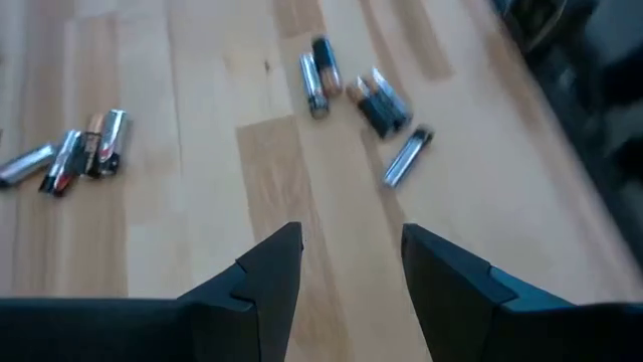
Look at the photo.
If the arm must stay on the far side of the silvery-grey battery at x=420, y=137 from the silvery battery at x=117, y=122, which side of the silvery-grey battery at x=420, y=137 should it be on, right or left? right
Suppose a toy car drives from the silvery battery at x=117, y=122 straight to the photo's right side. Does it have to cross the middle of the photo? yes
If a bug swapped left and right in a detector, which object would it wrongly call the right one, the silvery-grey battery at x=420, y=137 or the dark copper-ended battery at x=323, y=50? the dark copper-ended battery
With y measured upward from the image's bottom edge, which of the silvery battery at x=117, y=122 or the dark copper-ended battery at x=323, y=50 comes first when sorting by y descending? the dark copper-ended battery
